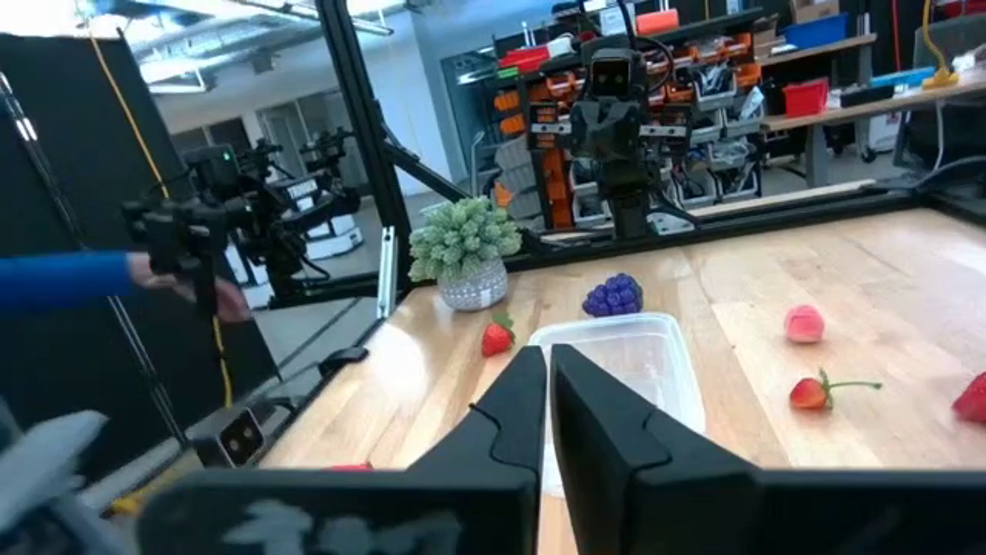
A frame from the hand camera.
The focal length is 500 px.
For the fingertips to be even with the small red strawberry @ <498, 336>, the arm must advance 14.8 in.
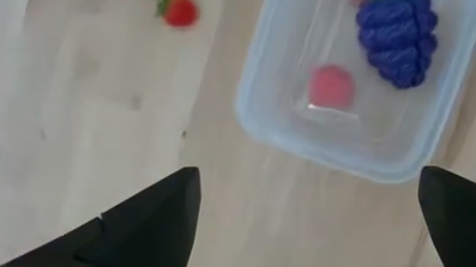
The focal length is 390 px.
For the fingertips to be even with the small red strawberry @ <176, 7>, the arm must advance 8.4 in.
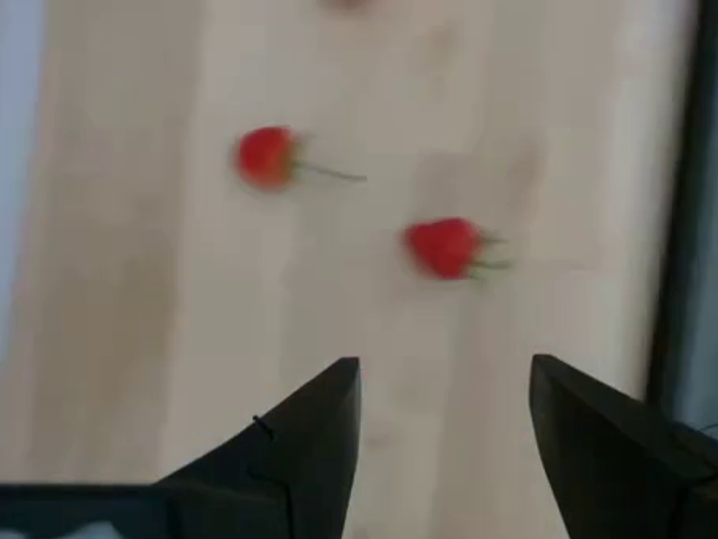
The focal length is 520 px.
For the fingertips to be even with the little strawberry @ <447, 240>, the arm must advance 5.6 in.
